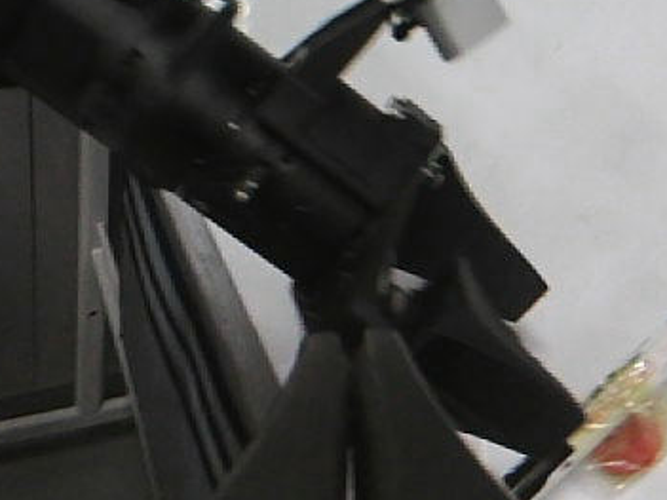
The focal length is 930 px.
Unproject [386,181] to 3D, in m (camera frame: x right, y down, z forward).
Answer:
(0.016, -0.020, 0.274)

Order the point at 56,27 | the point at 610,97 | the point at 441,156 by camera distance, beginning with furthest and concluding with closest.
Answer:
the point at 610,97, the point at 441,156, the point at 56,27

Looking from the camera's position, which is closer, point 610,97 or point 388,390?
point 388,390

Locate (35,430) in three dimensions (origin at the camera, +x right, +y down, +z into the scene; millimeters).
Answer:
(-437, 261, 1423)

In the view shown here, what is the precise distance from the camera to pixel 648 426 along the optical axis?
358mm

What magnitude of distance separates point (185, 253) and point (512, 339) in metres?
0.304

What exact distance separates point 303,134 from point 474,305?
70mm

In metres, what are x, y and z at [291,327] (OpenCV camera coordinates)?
(-0.021, 0.039, 0.480)

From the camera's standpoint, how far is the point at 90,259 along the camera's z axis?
4.105ft

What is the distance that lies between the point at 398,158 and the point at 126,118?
3.18 inches

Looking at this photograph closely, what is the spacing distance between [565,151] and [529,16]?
0.310 ft

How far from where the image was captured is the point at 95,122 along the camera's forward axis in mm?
272

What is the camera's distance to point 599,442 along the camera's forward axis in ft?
1.187

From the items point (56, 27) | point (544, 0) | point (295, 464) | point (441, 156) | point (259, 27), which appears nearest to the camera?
point (295, 464)

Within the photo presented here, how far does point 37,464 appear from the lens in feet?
4.631

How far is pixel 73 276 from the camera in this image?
1312 mm

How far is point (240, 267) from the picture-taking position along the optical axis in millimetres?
522

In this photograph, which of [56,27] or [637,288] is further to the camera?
[637,288]

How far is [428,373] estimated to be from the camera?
27.5 cm

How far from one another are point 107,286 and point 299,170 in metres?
0.937

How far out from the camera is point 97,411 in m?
1.449

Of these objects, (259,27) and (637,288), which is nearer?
(637,288)

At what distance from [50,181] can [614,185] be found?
0.933 metres
